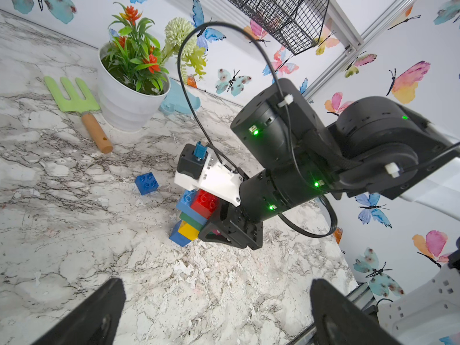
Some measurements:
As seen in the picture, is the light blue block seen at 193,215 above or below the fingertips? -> above
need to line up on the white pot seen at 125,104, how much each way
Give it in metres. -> left 0.164, up 0.038
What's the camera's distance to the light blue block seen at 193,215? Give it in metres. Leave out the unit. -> 0.277
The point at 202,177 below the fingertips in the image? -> no
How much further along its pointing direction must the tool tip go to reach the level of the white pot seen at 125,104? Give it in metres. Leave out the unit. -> 0.307
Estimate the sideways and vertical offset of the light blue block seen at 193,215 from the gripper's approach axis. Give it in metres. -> left 0.031, down 0.084
